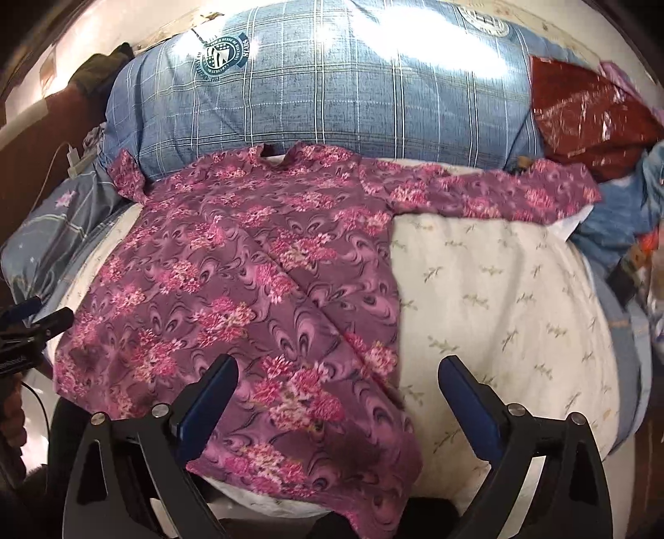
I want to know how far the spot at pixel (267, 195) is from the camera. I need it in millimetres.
about 362 millimetres

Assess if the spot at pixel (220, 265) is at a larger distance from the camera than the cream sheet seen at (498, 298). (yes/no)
yes

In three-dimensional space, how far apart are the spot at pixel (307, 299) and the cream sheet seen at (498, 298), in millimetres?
about 183 millimetres

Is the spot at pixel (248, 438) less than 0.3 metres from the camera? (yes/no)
yes

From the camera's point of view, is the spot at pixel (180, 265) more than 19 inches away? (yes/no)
no

